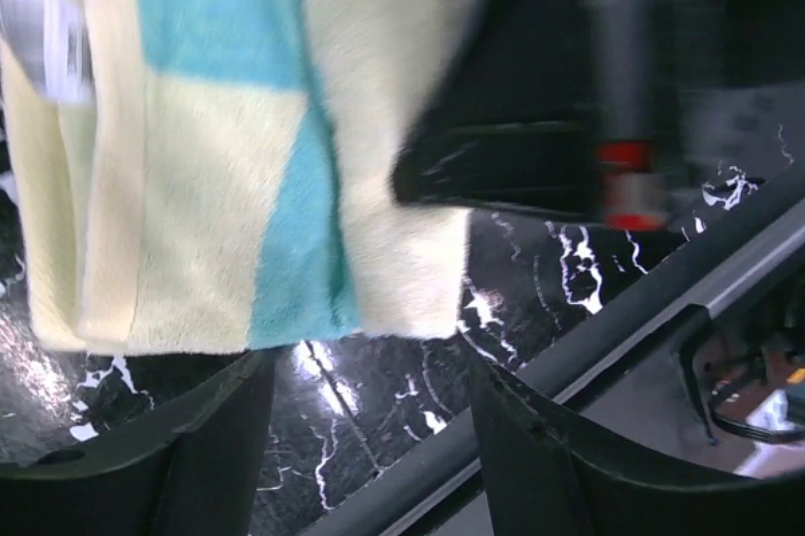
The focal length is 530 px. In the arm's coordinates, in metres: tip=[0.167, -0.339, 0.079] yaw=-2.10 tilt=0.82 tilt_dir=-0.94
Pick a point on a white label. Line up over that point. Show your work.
White label: pixel (36, 18)
Where the gripper would land: (316, 336)
Offset right in the image: about -0.086 m
Offset up in the image: about 0.101 m
Image right, in the arm's axes = (cos(yaw), sin(yaw)) = (cos(-2.10), sin(-2.10)) = (-0.505, -0.863)
Image up, in the arm's axes = (-sin(yaw), cos(yaw)) = (0.863, -0.505)
Move = offset right * image right + offset up * image up = -0.086 * (-0.505, -0.863) + 0.101 * (0.863, -0.505) = (0.131, 0.023) m
New position = tip + move = (0.167, -0.339) + (0.131, 0.023) = (0.298, -0.316) m
Length of the move = sqrt(0.131^2 + 0.023^2) = 0.133 m
Lined up before the move (within 0.02 m)? 0.133 >= 0.02, so no
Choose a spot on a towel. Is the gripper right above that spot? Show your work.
Towel: pixel (209, 211)
Where the gripper would land: (316, 336)
Offset right in the image: about -0.038 m
Offset up in the image: about 0.046 m
Image right, in the arm's axes = (cos(yaw), sin(yaw)) = (cos(-2.10), sin(-2.10)) = (-0.505, -0.863)
Image up, in the arm's axes = (-sin(yaw), cos(yaw)) = (0.863, -0.505)
Move = offset right * image right + offset up * image up = -0.038 * (-0.505, -0.863) + 0.046 * (0.863, -0.505) = (0.059, 0.010) m
New position = tip + move = (0.167, -0.339) + (0.059, 0.010) = (0.226, -0.329) m
Length of the move = sqrt(0.059^2 + 0.010^2) = 0.060 m
Lined up (within 0.02 m)? 0.060 >= 0.02, so no
